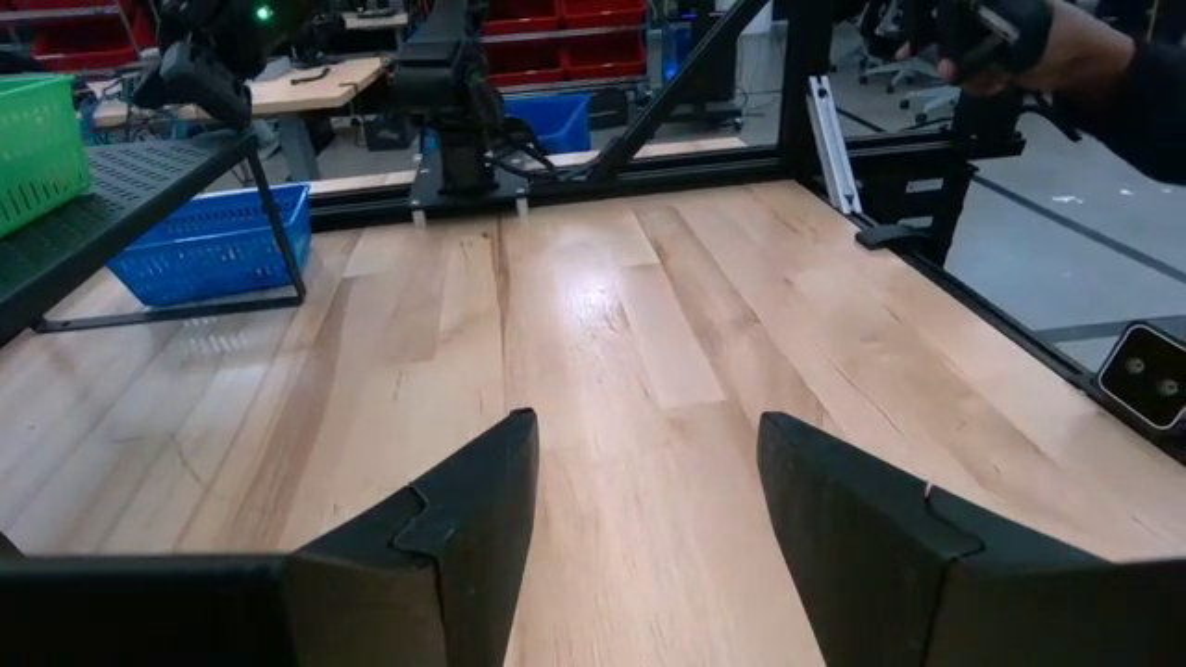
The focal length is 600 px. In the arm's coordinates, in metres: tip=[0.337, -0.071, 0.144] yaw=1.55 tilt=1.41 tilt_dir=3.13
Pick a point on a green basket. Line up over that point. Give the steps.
Green basket: at (43, 156)
Going straight down, the gripper lands: below the picture
Gap right in the picture ≈ -0.284 m
Gap up in the picture ≈ 0.214 m
Picture right, in the arm's axes = (cos(yaw), sin(yaw)) = (cos(1.55), sin(1.55)) = (0.021, 1.000)
Picture up, in the arm's axes = (-sin(yaw), cos(yaw)) = (-1.000, 0.021)
Move = gap right × picture right + gap up × picture up = -0.284 × (0.021, 1.000) + 0.214 × (-1.000, 0.021) = (-0.220, -0.280) m
Target = tip + move = (0.337, -0.071) + (-0.220, -0.280) = (0.117, -0.351) m
Distance to move = √((-0.220)² + (-0.280)²) = 0.356 m
Already lined up (within 0.02 m)? 0.356 ≥ 0.02, so no
